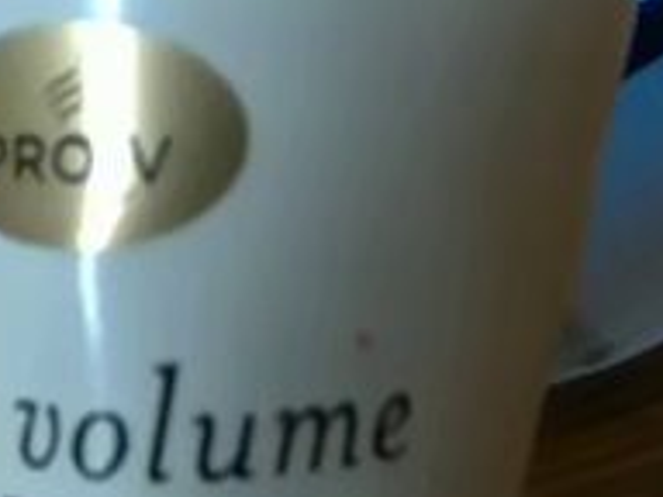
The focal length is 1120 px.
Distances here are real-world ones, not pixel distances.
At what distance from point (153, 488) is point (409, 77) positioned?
0.89 inches

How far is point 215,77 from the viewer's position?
0.160 ft

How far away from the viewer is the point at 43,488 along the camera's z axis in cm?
5.4

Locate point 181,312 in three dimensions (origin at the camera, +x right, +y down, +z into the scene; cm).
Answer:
(-0.7, 0.3, 5.1)

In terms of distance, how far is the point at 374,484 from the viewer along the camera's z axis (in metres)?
0.056

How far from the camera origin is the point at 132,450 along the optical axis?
0.053 meters

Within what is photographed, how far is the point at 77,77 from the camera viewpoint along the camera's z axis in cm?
4.9

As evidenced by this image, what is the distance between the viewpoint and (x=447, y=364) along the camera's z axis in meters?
0.057

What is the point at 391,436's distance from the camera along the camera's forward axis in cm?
5.6

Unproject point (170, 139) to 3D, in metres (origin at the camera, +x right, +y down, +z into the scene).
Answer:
(-0.007, -0.005, 0.049)

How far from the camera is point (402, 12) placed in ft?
0.165

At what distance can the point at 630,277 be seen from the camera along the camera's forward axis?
0.157 meters

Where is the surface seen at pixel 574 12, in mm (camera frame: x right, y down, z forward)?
(12, -12, 57)
